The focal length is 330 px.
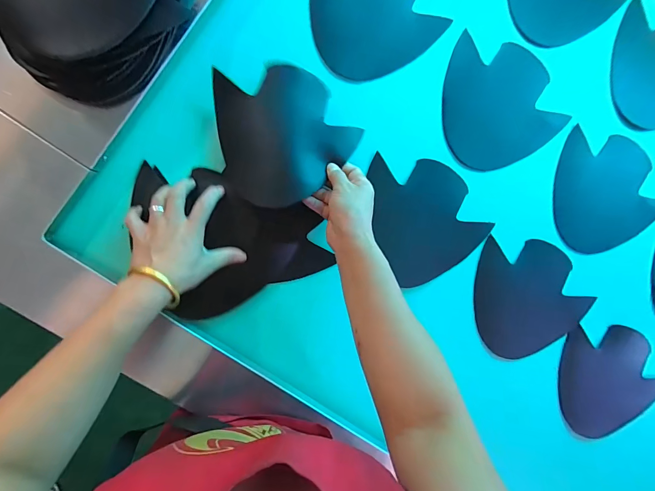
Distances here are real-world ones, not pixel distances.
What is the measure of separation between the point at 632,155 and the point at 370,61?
443mm

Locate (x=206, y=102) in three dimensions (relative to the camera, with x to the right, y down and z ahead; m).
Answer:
(-0.163, -0.192, 0.441)

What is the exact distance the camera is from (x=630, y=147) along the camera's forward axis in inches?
20.41

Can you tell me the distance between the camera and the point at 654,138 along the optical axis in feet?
1.728

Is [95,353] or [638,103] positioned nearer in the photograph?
[95,353]

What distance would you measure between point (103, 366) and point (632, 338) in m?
0.764

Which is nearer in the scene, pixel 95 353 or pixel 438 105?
pixel 95 353

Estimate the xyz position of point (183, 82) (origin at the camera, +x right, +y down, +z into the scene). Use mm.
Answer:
(-189, -213, 429)

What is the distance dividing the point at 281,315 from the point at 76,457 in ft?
0.906

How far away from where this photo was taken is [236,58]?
438mm

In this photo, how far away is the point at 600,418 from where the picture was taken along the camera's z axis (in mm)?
554

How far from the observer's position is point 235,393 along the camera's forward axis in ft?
1.640

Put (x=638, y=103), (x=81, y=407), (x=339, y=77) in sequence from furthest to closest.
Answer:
(x=638, y=103), (x=339, y=77), (x=81, y=407)

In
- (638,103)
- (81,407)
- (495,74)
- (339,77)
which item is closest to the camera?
(81,407)

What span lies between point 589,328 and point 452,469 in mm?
415

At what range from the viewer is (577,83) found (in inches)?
20.20

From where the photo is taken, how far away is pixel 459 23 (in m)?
0.484

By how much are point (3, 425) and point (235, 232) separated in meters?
0.289

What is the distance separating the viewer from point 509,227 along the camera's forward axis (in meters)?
0.508

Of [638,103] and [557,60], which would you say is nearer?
[557,60]

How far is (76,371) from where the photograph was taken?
0.308 m

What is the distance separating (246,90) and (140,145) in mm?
161

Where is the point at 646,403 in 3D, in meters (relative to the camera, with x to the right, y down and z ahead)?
(0.540, 0.267, 0.554)
